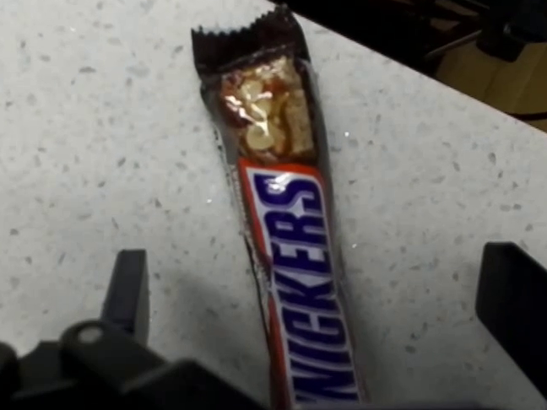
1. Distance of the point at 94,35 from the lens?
approx. 6.9in
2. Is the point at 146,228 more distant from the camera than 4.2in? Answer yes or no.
yes
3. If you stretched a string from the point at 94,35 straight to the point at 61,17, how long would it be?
approx. 0.4in
